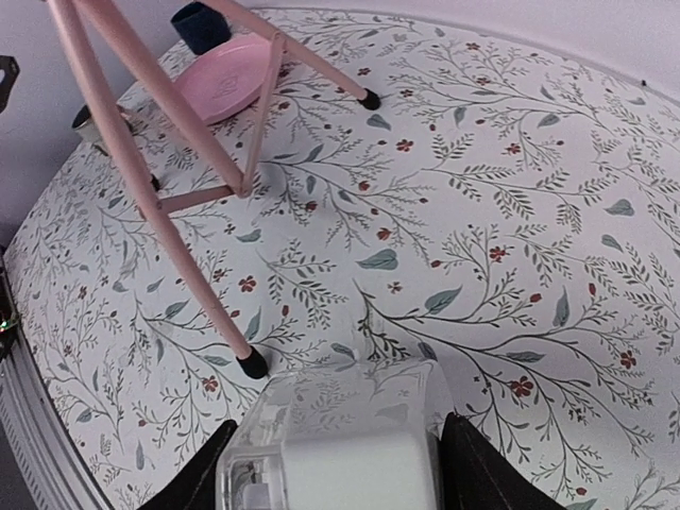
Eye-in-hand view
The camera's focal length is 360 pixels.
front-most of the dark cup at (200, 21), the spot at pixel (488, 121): The spot at pixel (488, 121)
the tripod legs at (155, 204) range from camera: 7.5 inches
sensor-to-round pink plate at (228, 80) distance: 18.9 inches
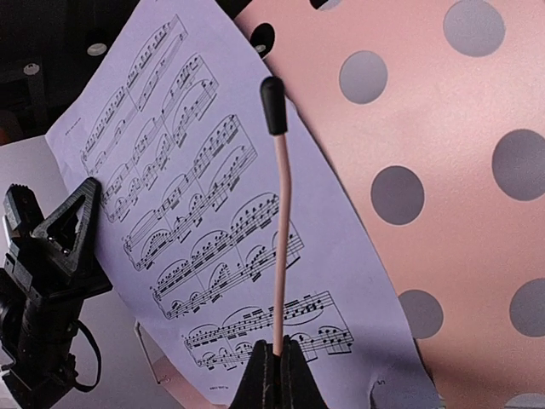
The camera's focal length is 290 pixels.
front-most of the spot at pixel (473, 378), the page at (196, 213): The spot at pixel (473, 378)
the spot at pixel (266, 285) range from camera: 5.5 inches
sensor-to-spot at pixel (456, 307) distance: 3.0 inches
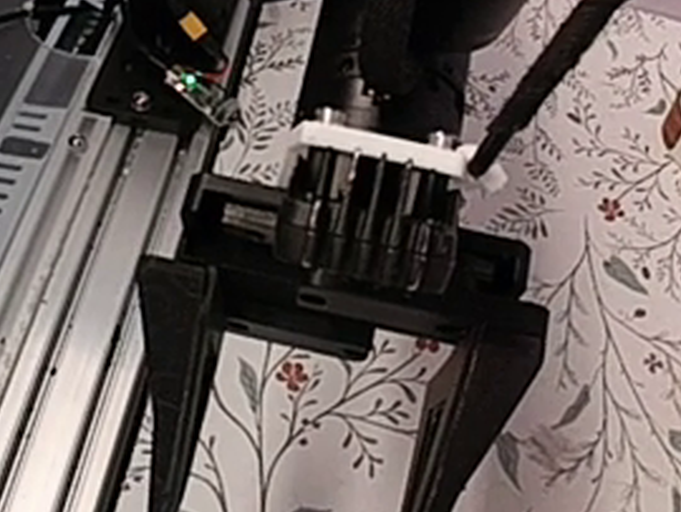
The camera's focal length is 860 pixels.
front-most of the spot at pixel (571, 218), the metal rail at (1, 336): The metal rail at (1, 336)
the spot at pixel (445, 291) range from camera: 9.3 inches
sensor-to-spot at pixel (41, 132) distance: 19.2 inches
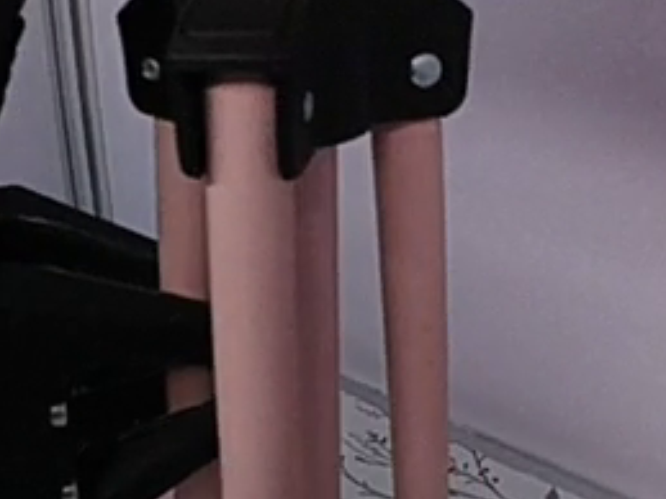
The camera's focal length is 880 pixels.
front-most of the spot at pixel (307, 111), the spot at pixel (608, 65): The spot at pixel (307, 111)
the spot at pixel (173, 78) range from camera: 4.8 inches
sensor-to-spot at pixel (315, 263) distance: 6.3 inches
